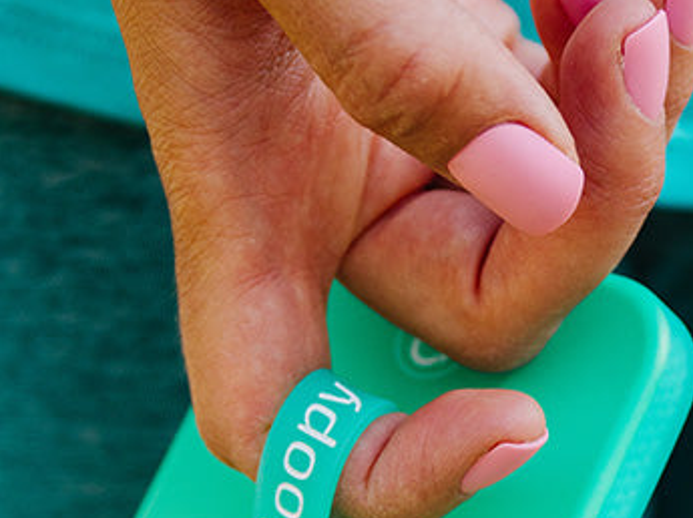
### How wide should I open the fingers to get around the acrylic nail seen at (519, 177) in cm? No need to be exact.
1 cm

